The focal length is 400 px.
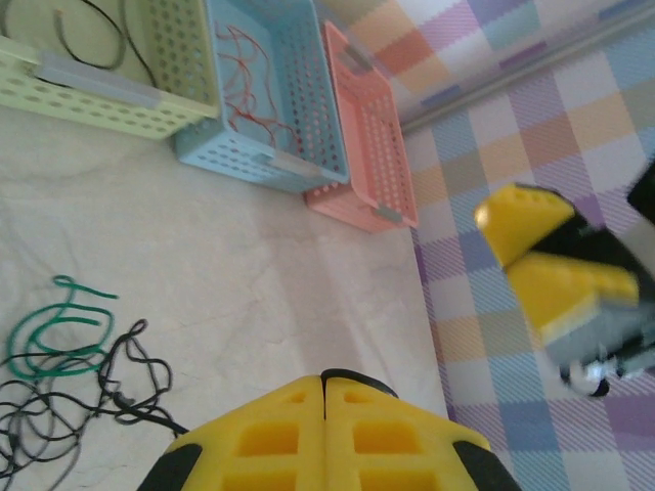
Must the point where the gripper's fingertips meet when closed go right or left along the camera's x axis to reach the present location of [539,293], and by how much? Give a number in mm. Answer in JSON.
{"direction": "right", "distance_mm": 106}

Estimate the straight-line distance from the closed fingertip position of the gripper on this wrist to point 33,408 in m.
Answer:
0.255

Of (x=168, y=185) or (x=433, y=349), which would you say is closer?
(x=168, y=185)

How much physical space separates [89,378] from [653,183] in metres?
0.381

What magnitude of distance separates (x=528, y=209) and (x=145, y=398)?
1.007ft

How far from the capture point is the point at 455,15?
680mm

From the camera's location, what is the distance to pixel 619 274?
0.206 metres

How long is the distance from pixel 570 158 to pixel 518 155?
9.5 centimetres

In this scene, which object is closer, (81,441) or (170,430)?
(81,441)

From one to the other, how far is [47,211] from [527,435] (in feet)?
2.725

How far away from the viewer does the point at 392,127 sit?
2.404 ft

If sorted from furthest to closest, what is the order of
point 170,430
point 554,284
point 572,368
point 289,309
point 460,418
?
1. point 460,418
2. point 289,309
3. point 170,430
4. point 572,368
5. point 554,284

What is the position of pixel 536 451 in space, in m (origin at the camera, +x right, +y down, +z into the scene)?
(0.395, 0.377, 0.731)

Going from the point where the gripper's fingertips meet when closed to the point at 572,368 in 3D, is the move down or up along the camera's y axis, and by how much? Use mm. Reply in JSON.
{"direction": "down", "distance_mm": 33}

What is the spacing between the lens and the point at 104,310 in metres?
0.306

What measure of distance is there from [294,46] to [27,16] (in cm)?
34.3

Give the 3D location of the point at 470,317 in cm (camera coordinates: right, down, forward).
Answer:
(31.0, 14.8, 83.6)

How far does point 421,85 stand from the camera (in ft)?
2.802

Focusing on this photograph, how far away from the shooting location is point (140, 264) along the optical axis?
34.1 cm

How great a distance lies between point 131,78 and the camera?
1.246 ft

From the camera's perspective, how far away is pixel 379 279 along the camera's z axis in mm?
682

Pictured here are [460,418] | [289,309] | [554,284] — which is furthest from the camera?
[460,418]

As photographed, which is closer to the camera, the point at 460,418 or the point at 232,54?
the point at 232,54

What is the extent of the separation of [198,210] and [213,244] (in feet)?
0.126

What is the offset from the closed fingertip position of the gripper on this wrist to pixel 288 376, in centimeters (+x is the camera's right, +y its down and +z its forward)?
(-3.8, 11.0, 35.4)

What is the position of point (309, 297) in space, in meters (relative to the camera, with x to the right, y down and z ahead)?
(-0.015, 0.065, 0.517)

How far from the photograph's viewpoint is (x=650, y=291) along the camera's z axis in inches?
8.02
